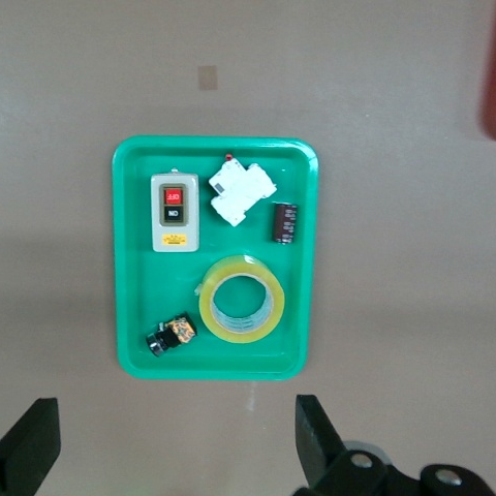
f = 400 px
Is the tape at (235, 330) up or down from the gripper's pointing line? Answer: Down.
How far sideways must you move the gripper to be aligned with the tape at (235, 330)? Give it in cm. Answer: 5.0 cm right.
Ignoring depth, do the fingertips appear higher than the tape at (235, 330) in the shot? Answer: No.
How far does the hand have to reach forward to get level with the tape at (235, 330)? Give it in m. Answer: 0.369 m.
